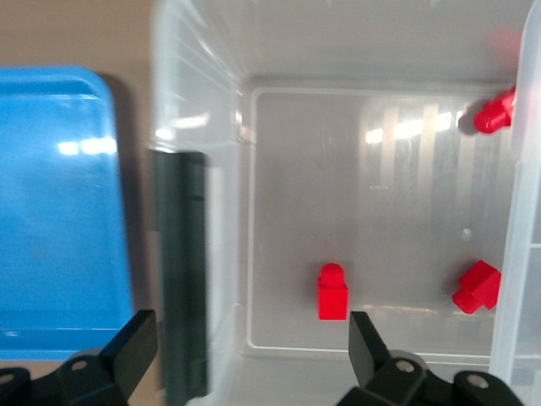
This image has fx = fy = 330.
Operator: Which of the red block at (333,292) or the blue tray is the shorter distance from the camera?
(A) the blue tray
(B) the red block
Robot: (B)
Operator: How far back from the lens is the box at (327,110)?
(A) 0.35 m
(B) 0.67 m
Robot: (A)
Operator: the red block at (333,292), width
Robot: 0.03 m
